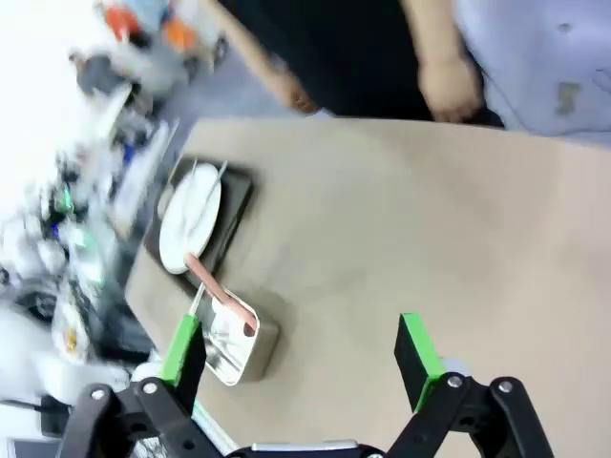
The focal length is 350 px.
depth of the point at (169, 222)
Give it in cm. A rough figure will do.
86cm
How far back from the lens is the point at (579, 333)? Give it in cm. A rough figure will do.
26cm
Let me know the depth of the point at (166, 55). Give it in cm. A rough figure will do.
375cm
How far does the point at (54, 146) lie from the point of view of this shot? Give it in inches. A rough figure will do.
133in
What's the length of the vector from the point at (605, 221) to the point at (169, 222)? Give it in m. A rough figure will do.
0.91m
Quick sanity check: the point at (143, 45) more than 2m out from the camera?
yes
